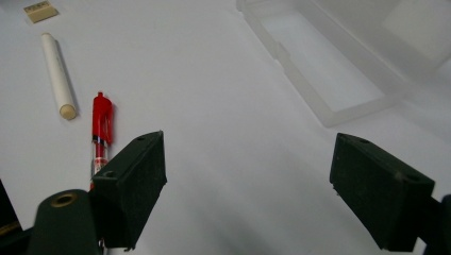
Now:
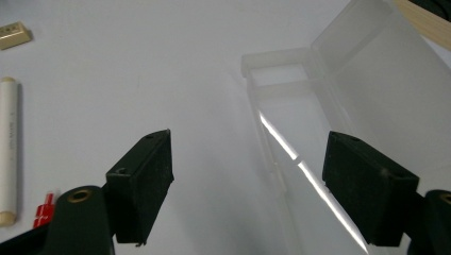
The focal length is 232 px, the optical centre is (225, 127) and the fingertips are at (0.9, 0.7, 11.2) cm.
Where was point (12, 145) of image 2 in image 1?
[61, 69]
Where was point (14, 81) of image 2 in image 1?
[51, 35]
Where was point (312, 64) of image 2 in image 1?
out of view
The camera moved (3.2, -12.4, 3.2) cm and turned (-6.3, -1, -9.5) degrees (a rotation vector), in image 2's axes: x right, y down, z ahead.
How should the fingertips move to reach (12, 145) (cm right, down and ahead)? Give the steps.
Same point in image 1: (61, 69)
Lens distortion: small
With the camera's turn undone = (61, 69) rotated by (6.3, 1, 9.5) degrees = (75, 15)
Disparity in y = 15 - 145 = -130 px
Pixels from centre = 15 - 127 = -112 px
Depth = (focal length * move down - pixels from centre * move ahead) / disparity = (232 * (-12.4) - (-112) * 3.2) / (-130) = (-2876.8 - (-358.4)) / (-130) = -2518.4 / (-130) = 19.4 cm
Right of the camera ≈ -18.0 cm
Down from the camera ≈ 1.5 cm
From the fingertips = (right, down, depth) - fingertips = (-18.0, 1.5, 19.4) - (0.9, 0.7, 11.2) = (-18.9, 0.8, 8.2) cm
Would closing now pinch that exact spot? no
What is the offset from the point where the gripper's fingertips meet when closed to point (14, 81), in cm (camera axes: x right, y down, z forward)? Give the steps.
Same point in image 1: (51, 35)
Lens distortion: small
With the camera's turn undone = (51, 35) rotated by (6.3, 1, 9.5) degrees = (68, -24)
Disparity in y = -24 - 81 = -105 px
Pixels from centre = -24 - 127 = -151 px
Depth = (focal length * move down - pixels from centre * move ahead) / disparity = (232 * (-12.4) - (-151) * 3.2) / (-105) = (-2876.8 - (-483.2)) / (-105) = -2393.6 / (-105) = 22.8 cm
Right of the camera ≈ -20.9 cm
Down from the camera ≈ -4.6 cm
From the fingertips = (right, down, depth) - fingertips = (-20.9, -4.6, 22.8) - (0.9, 0.7, 11.2) = (-21.8, -5.3, 11.6) cm
Would closing now pinch that exact spot? no
